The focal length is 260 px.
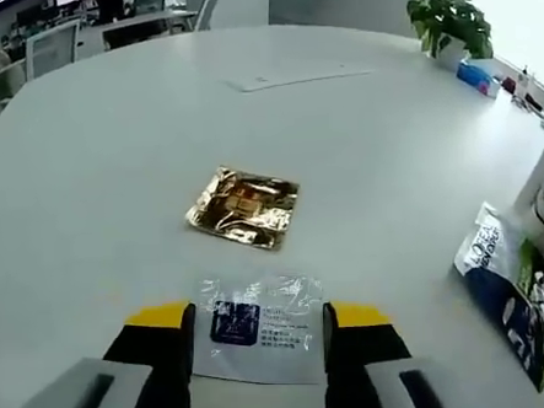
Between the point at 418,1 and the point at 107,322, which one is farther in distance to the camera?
the point at 418,1

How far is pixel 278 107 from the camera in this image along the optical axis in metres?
0.28

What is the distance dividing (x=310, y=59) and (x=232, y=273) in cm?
46.6

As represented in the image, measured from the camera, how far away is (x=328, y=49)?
556mm

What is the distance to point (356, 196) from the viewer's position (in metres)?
0.19

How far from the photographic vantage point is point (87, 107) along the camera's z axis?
282mm

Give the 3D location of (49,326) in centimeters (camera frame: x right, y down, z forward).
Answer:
(-12.4, 7.5, 9.5)

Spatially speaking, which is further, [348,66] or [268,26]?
[268,26]

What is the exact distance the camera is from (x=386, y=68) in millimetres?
492

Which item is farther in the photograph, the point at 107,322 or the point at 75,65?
the point at 75,65

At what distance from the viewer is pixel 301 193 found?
0.618ft

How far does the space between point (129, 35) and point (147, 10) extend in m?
0.90

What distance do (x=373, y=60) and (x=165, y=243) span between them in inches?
24.42

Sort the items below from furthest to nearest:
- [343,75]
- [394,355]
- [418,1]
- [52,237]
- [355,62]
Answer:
[418,1] → [355,62] → [343,75] → [52,237] → [394,355]

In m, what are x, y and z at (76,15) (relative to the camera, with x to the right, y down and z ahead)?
(-2.550, -2.509, 2.009)

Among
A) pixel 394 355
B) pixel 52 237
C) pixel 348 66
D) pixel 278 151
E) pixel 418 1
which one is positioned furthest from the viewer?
pixel 418 1

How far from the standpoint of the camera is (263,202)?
0.586 feet

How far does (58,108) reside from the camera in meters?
0.29

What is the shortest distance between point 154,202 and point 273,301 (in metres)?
0.11

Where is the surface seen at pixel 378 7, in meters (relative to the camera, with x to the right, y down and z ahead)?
(1.158, -1.939, 1.915)

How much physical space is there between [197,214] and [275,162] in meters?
0.08

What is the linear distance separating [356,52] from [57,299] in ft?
2.47

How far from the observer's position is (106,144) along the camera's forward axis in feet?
0.72
